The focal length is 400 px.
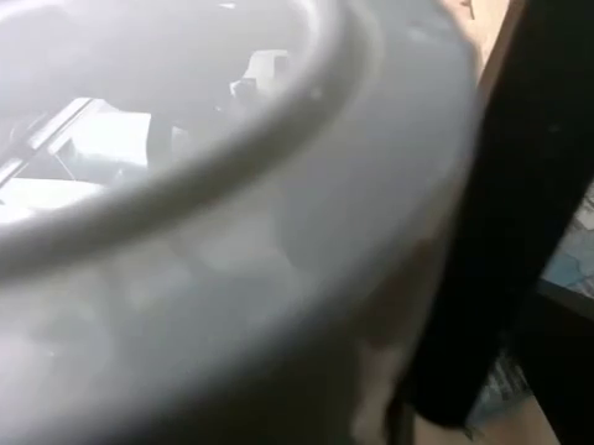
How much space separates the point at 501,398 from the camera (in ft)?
0.318

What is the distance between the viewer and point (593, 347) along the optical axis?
0.225 feet

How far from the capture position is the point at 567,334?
0.246 ft

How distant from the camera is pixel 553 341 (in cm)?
7.9

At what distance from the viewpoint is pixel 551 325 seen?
80 mm

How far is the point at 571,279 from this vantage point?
0.098m

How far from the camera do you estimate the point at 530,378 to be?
0.288 ft

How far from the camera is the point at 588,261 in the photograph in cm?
10.0
